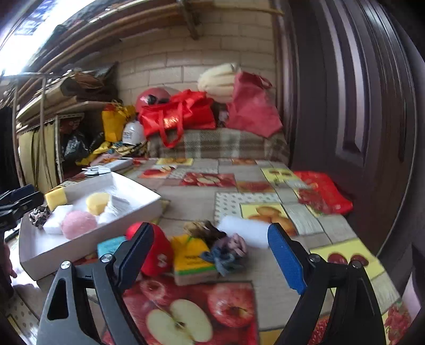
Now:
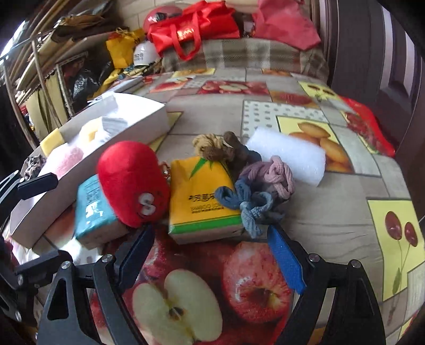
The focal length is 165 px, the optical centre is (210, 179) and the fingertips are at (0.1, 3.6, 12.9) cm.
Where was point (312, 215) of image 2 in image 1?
[263, 265]
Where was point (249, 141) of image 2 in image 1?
[219, 225]
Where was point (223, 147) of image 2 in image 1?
[203, 229]
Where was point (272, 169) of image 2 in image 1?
[233, 241]
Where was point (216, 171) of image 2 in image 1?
[199, 243]
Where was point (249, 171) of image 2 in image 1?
[218, 242]
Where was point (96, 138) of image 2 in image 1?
[106, 211]
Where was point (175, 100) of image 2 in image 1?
[163, 189]
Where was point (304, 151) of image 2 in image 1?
[257, 229]
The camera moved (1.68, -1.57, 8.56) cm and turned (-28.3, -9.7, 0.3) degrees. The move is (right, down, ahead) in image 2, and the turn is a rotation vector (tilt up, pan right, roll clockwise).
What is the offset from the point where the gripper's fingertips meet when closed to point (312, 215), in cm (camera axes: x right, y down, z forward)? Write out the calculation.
Match in image 1: (263, 265)
Lens distortion: too large to triangulate
Depth by eye ≈ 11.7 cm
Right of the camera ≈ 8.5 cm
Down from the camera ≈ 3.0 cm
Offset = (right, down, depth) - fingertips = (8.5, 3.0, 11.7) - (0.1, 3.6, 12.9) = (8.4, -0.6, -1.2) cm
Between the fingers? no
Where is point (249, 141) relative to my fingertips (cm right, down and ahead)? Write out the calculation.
Match in image 1: (219, 225)
Lens distortion: small
Corrected for the turn = (219, 225) rotated by (28.3, 9.7, -0.3) degrees = (248, 142)
Parallax in x = 248 - 249 = -1 px, too small to triangulate
Depth by eye ≈ 16.0 cm
Right of the camera ≈ 3.9 cm
Down from the camera ≈ -3.8 cm
Offset = (right, down, depth) - fingertips = (3.9, -3.8, 16.0) - (0.1, 3.6, 12.9) = (3.8, -7.4, 3.1) cm
Between the fingers? no
